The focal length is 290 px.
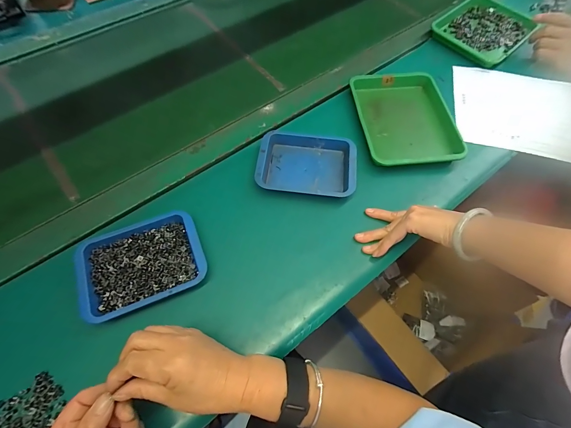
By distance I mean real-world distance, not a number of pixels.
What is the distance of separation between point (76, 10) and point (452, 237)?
36.34 inches

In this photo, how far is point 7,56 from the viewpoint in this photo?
2.013ft

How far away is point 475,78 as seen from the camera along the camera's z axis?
600mm

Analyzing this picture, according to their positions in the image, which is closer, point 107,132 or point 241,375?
point 241,375

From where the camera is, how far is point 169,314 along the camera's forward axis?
1.221 ft

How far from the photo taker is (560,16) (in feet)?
1.89

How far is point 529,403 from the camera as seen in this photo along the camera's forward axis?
37.1cm

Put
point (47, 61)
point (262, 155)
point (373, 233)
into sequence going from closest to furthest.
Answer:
point (373, 233) → point (262, 155) → point (47, 61)

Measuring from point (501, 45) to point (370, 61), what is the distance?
0.30m

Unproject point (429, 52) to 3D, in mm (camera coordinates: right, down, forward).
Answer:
(315, -351, 638)

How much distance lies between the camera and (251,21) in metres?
0.68

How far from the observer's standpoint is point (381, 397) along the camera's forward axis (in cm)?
29.2

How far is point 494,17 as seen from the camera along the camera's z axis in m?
0.69

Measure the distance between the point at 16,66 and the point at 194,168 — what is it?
444mm

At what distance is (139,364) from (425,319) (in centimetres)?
109.1

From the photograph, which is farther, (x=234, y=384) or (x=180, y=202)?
(x=180, y=202)

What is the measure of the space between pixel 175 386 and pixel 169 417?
11.8 cm

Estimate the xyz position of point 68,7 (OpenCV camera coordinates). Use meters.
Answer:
(-0.502, -0.476, 0.693)

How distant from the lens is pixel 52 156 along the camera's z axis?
486 millimetres

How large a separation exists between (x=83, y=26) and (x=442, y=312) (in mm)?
1365

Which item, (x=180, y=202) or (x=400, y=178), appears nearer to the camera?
(x=180, y=202)

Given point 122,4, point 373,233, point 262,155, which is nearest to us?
point 373,233

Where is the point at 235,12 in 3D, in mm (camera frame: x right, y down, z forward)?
(-137, -547, 808)
